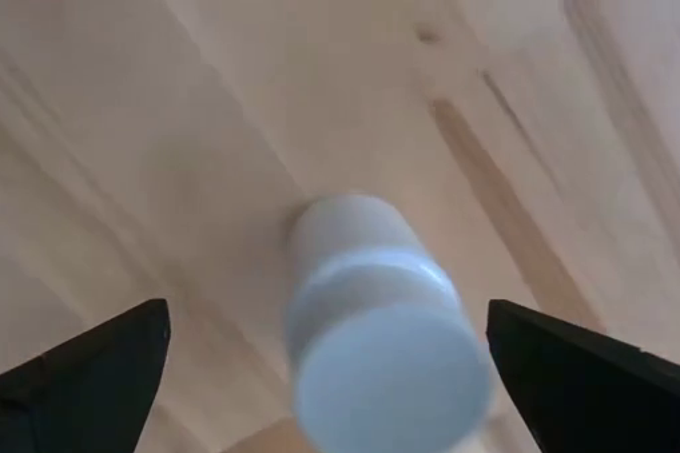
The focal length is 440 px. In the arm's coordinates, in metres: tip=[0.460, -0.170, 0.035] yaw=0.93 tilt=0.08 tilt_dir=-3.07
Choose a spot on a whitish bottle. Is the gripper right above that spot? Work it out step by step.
Whitish bottle: at (378, 333)
Spot straight below the gripper: (332, 315)
Gap right in the picture ≈ 0.006 m
Gap up in the picture ≈ 0.014 m, ignoring height (the point only appears below the landing spot because of the viewpoint)
Picture right, in the arm's axes = (cos(yaw), sin(yaw)) = (cos(0.93), sin(0.93)) = (0.598, 0.802)
Picture up, in the arm's axes = (-sin(yaw), cos(yaw)) = (-0.802, 0.598)
Move = gap right × picture right + gap up × picture up = 0.006 × (0.598, 0.802) + 0.014 × (-0.802, 0.598) = (-0.008, 0.013) m
New position = tip + move = (0.460, -0.170) + (-0.008, 0.013) = (0.452, -0.157) m
Length of the move = √((-0.008)² + 0.013²) = 0.015 m
Lined up (within 0.02 m)? 0.015 < 0.02, so yes
